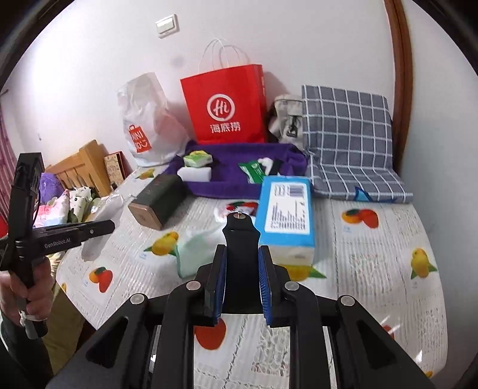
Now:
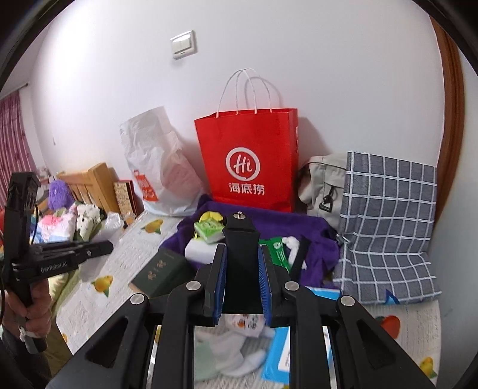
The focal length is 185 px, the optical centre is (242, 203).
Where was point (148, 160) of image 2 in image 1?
[143, 114]
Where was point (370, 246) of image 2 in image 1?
[335, 159]
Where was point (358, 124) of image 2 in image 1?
[314, 72]
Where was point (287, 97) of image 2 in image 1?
[253, 58]
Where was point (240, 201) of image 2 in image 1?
[221, 140]
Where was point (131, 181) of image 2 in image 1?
[120, 151]
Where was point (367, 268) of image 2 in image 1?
[334, 173]
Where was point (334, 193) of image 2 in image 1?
[297, 122]
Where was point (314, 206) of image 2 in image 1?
[282, 135]
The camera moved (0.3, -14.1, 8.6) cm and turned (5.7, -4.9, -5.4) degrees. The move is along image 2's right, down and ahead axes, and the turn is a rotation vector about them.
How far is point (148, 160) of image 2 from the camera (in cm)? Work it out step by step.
In image 1: (143, 114)
Lens distortion: too large to triangulate
Depth by eye ≈ 41.7 cm
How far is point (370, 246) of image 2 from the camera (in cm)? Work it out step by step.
In image 1: (335, 159)
Lens distortion: too large to triangulate
Depth by eye ≈ 32.8 cm
